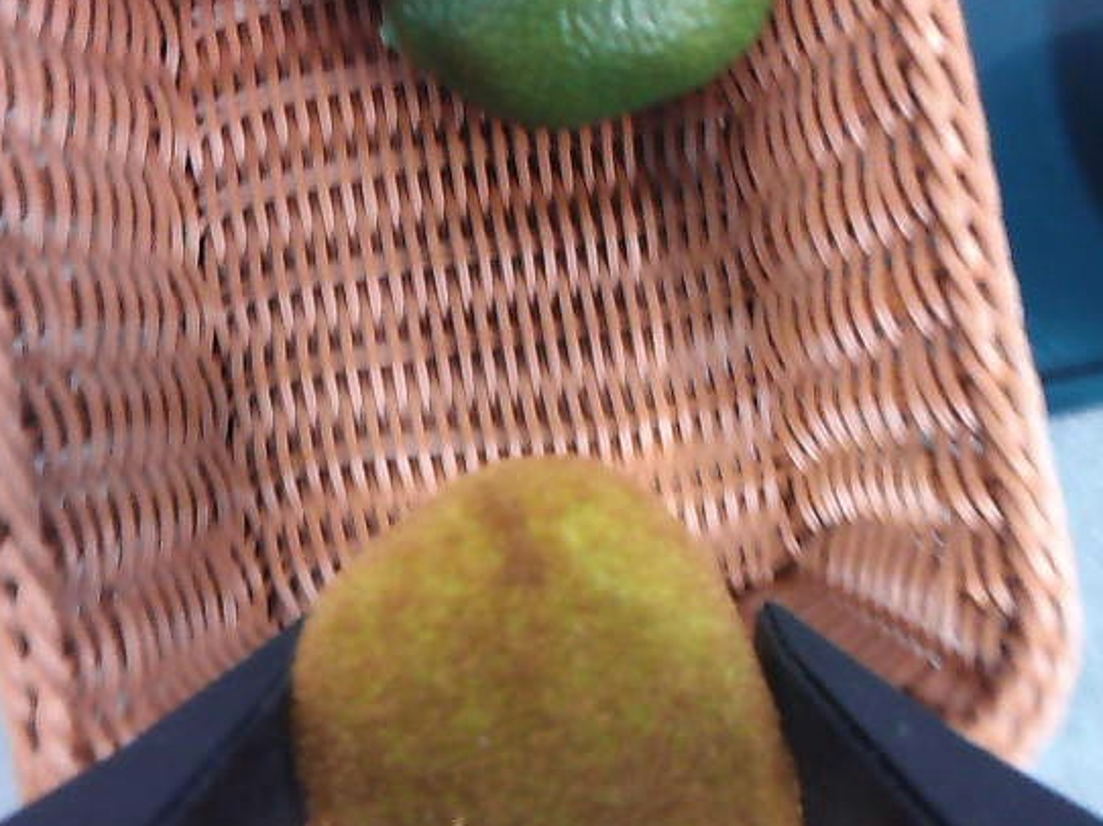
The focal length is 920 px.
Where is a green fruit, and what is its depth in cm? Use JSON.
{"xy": [585, 7], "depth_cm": 18.1}
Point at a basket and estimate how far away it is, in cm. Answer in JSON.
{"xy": [495, 330], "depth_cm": 23.0}
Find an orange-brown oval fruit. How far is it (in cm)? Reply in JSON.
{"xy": [544, 696], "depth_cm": 9.2}
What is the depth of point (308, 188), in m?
0.223
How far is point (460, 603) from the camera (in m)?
0.096
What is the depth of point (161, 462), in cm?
20.0
